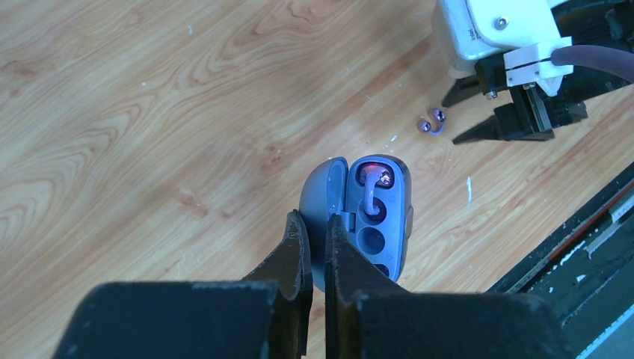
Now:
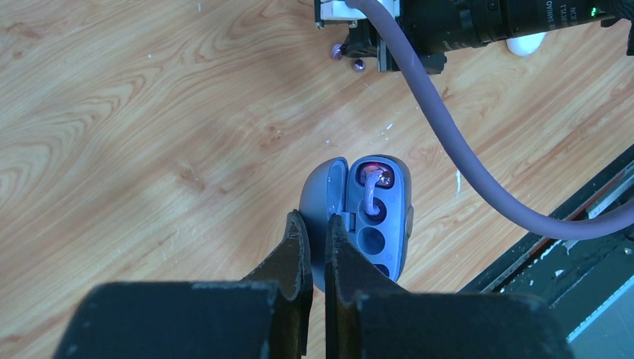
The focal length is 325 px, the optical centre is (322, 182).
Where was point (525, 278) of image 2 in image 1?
[544, 285]
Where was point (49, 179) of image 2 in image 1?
[54, 214]
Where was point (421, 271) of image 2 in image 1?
[433, 284]
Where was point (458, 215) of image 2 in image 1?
[470, 224]
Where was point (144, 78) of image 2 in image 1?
[140, 106]
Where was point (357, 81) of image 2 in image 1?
[358, 93]
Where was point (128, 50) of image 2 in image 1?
[121, 79]
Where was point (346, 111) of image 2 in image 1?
[348, 125]
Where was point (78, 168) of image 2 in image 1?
[81, 201]
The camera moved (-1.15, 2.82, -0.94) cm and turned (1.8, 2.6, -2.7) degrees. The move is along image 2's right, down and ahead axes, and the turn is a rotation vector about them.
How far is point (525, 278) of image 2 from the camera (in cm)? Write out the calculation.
In image 1: (544, 285)
Lens distortion: small
With the camera's turn undone = (544, 285) rotated by (-1.8, -2.6, 2.7) degrees = (520, 303)
Parallax in y = 303 − 278 = 25 px
Pixels from centre = 303 − 182 = 121 px
Depth = (focal length × move down − pixels from centre × move ahead) / parallax = (325 × 2.82 − 121 × (-0.94)) / 25 = (916.5 − (-113.74)) / 25 = 1030.24 / 25 = 41.2 cm
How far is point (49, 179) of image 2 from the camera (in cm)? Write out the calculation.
In image 1: (54, 214)
Lens distortion: small
With the camera's turn undone = (54, 214) rotated by (-1.8, -2.6, 2.7) degrees = (26, 212)
Parallax in y = 212 − 179 = 33 px
Pixels from centre = 212 − 182 = 30 px
Depth = (focal length × move down − pixels from centre × move ahead) / parallax = (325 × 2.82 − 30 × (-0.94)) / 33 = (916.5 − (-28.2)) / 33 = 944.7 / 33 = 28.6 cm
